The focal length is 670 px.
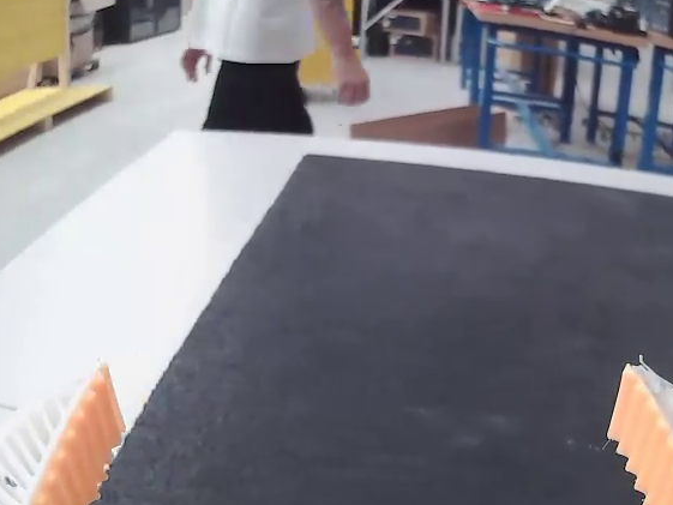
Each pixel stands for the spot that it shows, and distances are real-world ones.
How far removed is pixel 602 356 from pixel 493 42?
105.51 inches

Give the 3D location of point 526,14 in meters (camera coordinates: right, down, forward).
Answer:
(0.885, -1.139, 2.854)

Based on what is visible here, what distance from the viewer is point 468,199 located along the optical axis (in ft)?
2.75

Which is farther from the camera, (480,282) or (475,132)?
(475,132)

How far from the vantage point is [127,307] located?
56.3 cm

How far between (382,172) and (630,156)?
339.3cm

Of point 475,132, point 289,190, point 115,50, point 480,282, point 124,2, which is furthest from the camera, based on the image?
point 115,50

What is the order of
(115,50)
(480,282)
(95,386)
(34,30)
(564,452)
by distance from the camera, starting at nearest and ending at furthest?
1. (95,386)
2. (564,452)
3. (480,282)
4. (34,30)
5. (115,50)

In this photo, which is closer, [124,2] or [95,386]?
[95,386]

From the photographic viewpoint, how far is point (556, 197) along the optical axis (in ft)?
2.85

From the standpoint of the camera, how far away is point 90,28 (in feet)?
20.79

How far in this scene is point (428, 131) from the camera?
3178 mm

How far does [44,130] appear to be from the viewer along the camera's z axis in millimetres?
4521

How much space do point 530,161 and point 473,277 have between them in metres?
0.47

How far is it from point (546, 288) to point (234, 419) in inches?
13.35

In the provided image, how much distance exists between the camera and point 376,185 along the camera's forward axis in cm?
86.8

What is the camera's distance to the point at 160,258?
65.4 centimetres

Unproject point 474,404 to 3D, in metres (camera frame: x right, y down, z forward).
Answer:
(0.096, 0.106, 0.446)

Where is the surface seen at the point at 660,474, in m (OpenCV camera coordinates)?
(0.058, 0.040, 0.101)

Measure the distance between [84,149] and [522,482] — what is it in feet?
13.58

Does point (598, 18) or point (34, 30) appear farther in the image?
point (34, 30)

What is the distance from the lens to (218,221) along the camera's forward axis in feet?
2.45

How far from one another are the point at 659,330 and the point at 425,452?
28.5 centimetres
